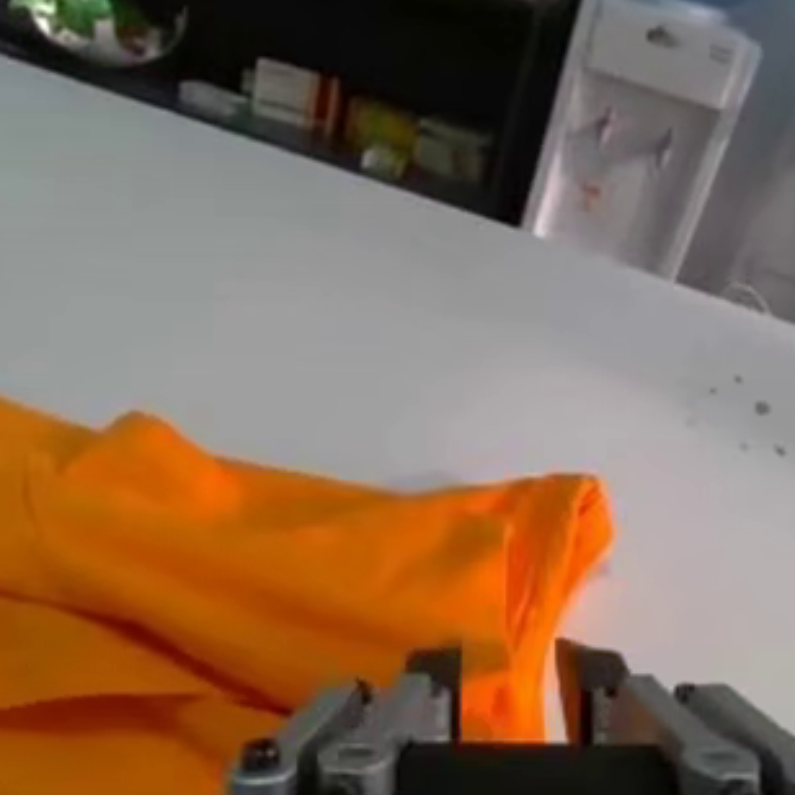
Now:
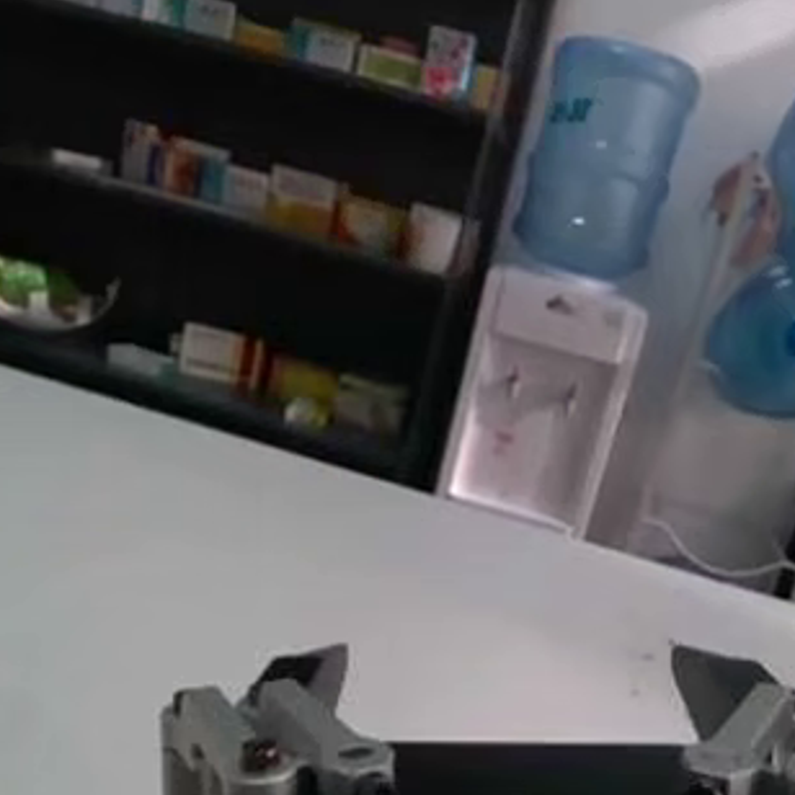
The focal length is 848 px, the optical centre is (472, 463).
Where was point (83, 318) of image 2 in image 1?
[153, 52]
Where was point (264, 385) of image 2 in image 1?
[340, 130]
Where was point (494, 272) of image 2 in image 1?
out of view
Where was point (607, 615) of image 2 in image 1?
[675, 349]
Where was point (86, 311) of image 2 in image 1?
[155, 43]
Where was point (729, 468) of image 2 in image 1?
out of view
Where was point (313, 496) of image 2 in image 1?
[374, 216]
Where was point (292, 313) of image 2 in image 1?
[369, 48]
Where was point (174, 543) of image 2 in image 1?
[227, 251]
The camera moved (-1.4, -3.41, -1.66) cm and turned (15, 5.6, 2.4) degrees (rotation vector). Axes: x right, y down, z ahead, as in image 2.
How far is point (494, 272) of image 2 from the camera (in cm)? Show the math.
Match in image 1: out of view, so can't triangulate
Estimated depth ≈ 152.0 cm
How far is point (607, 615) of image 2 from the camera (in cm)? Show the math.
Match in image 1: (675, 349)
Lens distortion: small
Corrected for the turn = (675, 349) rotated by (-15, -5.6, -2.4) degrees = (588, 566)
Disparity in y = 566 − 615 = -49 px
Pixels from centre = 566 − 463 = 103 px
Depth = (focal length × move down − pixels from centre × move ahead) / disparity = (848 × (-3.41) − 103 × (-1.66)) / (-49) = (-2891.68 − (-170.98)) / (-49) = -2720.7 / (-49) = 55.5 cm
